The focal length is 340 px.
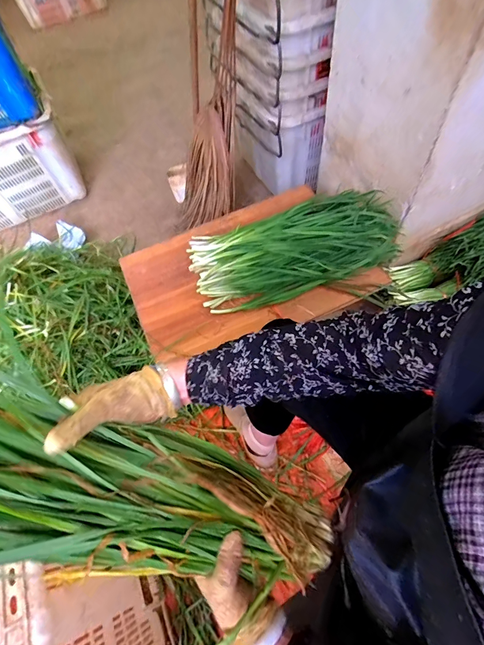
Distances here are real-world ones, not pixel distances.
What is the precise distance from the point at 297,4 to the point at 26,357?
1039 mm

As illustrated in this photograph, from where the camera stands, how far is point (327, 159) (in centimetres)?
101.9

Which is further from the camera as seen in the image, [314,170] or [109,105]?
[109,105]

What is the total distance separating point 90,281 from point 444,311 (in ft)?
3.239

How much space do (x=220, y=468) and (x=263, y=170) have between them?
3.505 ft

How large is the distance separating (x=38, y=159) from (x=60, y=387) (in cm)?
80.1

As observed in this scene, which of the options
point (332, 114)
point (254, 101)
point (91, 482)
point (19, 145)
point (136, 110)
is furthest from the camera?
point (136, 110)

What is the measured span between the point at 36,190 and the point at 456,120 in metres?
1.302

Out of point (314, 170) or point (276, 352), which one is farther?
point (314, 170)

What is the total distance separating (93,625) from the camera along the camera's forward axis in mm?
537

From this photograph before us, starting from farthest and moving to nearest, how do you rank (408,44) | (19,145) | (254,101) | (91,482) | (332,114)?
(19,145) > (254,101) > (332,114) > (408,44) > (91,482)

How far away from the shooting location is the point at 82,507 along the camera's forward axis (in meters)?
0.314

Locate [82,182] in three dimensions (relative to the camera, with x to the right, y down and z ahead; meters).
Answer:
(-0.622, -0.548, 1.315)

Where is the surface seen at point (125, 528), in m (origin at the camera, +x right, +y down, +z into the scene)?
(-0.112, 0.199, 0.324)

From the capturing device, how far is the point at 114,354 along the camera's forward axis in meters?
0.930

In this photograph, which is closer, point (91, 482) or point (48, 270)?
point (91, 482)

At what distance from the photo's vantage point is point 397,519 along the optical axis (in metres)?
0.378

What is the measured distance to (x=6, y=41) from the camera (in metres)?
0.897

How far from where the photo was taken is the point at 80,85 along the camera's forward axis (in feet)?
5.626

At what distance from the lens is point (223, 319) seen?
2.394ft

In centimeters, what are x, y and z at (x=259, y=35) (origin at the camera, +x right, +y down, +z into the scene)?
(4.1, -67.4, 79.0)

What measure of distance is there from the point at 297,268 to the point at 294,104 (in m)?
0.507

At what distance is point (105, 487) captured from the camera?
1.086 ft
